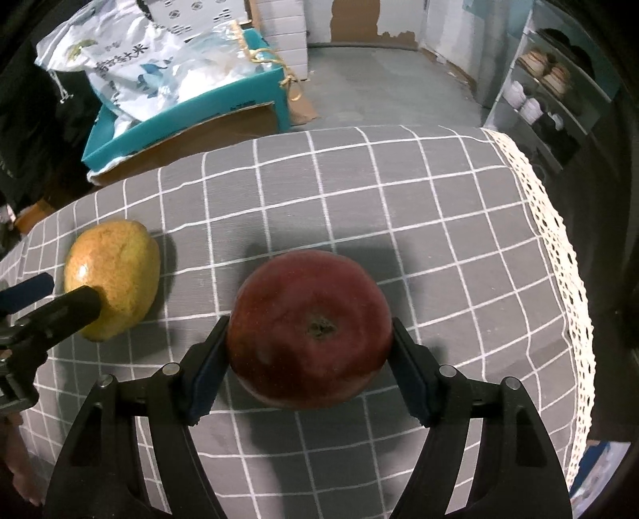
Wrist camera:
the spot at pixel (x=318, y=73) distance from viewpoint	89.0 cm
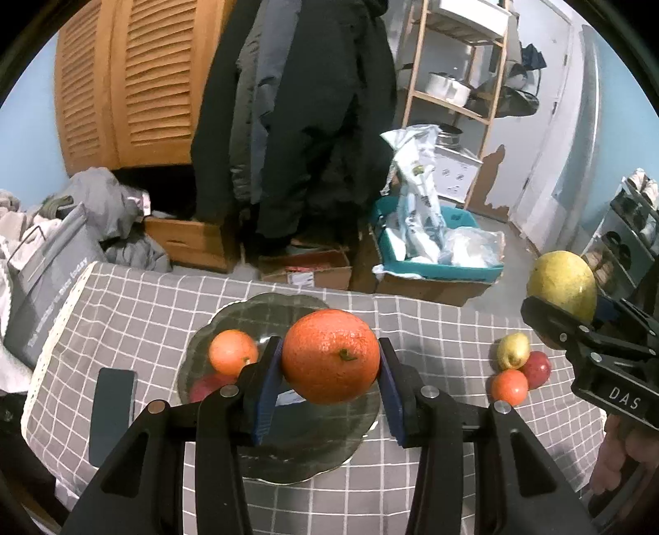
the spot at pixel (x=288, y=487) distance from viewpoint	21.4 cm
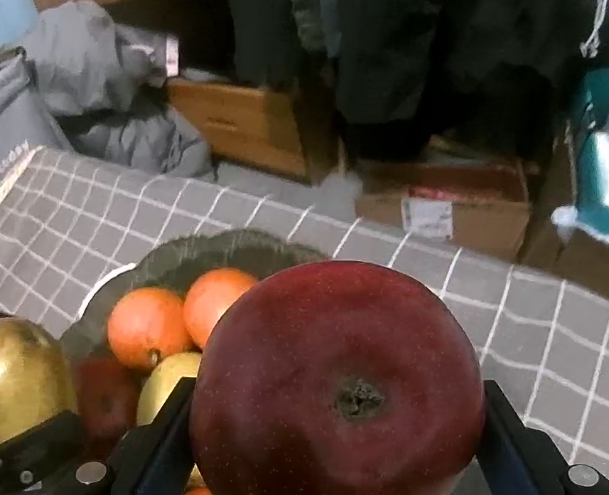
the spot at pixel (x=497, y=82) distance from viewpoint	48.8 cm
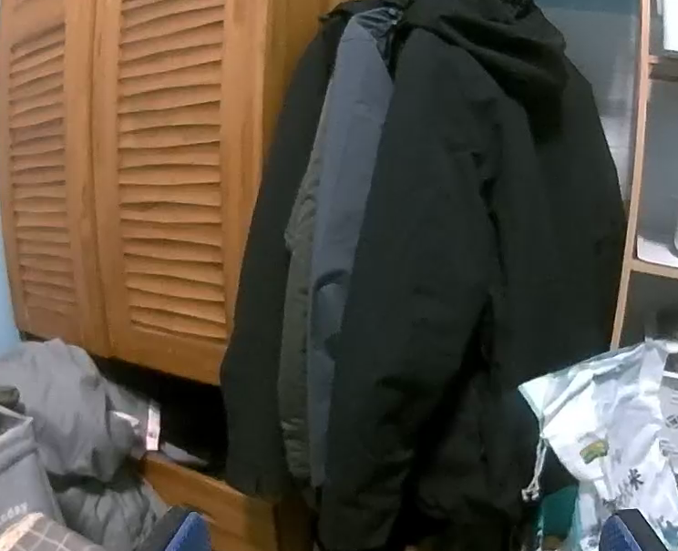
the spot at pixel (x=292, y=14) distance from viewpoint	78.0 cm
